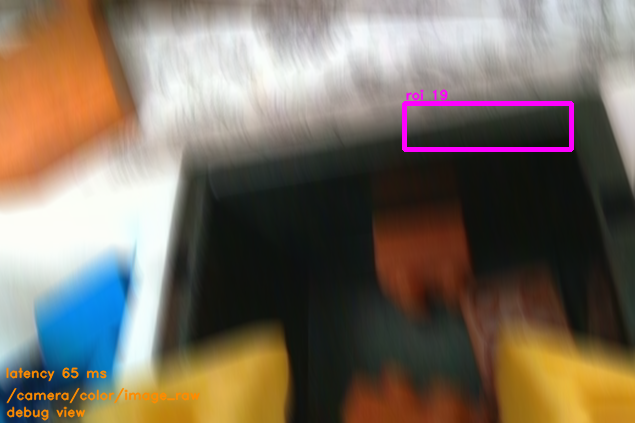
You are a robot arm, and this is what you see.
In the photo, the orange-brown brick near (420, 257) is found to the right of the gripper.
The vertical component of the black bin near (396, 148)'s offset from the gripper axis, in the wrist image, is 24 mm up.
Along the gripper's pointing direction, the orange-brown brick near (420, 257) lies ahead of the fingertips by 64 mm.
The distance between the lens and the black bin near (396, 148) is 129 mm.
